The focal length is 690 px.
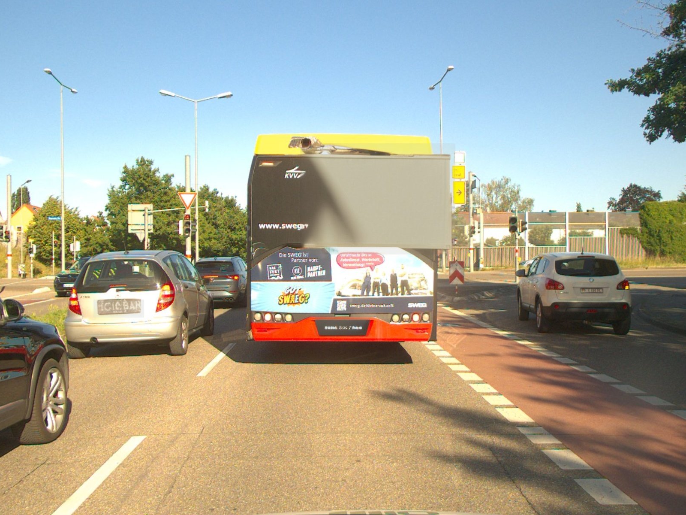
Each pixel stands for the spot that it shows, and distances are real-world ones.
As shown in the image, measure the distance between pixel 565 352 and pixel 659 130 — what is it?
6.77m

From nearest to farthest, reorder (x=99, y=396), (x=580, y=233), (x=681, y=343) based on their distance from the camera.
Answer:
1. (x=99, y=396)
2. (x=681, y=343)
3. (x=580, y=233)

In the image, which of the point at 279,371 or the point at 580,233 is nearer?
the point at 279,371

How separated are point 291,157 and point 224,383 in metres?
2.85

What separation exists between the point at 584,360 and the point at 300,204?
15.7ft

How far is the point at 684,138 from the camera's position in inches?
555

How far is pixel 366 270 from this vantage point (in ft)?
29.6

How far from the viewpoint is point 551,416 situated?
6645mm

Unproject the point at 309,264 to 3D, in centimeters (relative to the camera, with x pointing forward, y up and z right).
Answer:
(902, -8, -44)

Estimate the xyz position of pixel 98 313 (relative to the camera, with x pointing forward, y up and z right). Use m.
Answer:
(10.25, -0.79, -3.61)

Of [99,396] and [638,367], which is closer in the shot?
[99,396]

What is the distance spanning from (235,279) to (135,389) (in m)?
11.6

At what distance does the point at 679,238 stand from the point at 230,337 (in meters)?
61.9

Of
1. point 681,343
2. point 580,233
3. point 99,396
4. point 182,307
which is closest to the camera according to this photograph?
point 99,396

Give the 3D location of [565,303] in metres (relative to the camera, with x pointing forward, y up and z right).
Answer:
(13.22, -0.84, 4.26)

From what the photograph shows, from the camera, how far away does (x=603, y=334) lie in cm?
1347

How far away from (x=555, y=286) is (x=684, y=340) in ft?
8.05

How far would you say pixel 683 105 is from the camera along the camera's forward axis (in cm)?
1445

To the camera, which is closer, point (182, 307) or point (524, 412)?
point (524, 412)

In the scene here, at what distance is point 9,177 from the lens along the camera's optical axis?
43779mm

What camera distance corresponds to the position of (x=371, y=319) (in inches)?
357

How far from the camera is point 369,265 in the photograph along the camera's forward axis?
9084mm

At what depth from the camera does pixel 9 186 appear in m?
44.0
